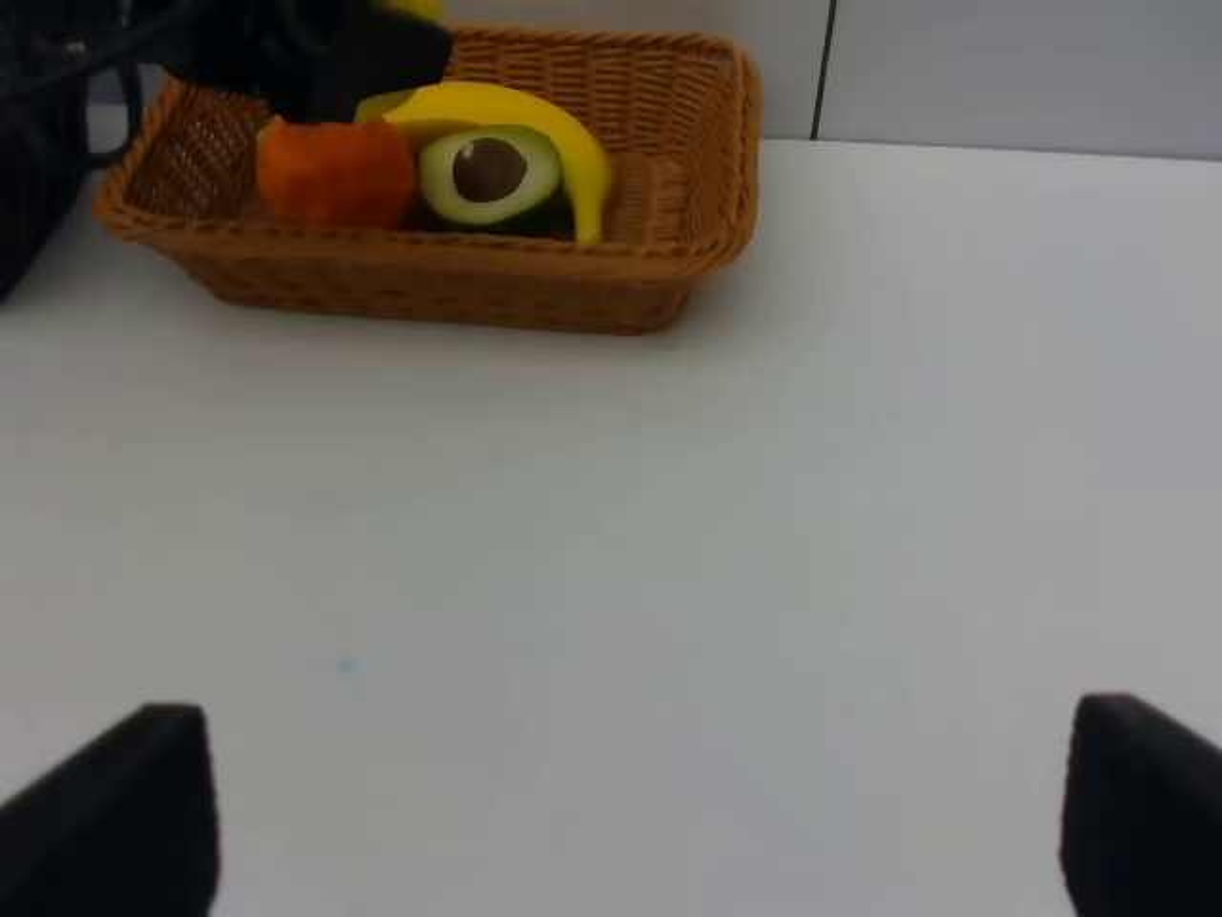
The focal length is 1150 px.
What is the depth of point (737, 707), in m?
0.423
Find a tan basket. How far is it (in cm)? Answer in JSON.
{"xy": [669, 100], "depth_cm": 63.3}
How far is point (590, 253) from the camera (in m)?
0.504
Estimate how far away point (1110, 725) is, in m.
0.110
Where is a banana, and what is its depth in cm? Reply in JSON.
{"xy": [443, 109], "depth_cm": 60.3}
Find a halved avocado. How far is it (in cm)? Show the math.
Position in the image: (489, 180)
Opposite edges: (419, 180), (562, 180)
Size in the image = 562 - 419 = 143 px
True size ≈ 7.3 cm
Depth = focal length × true size / size in the image = 1150 × 7.3 / 143 = 58.7 cm
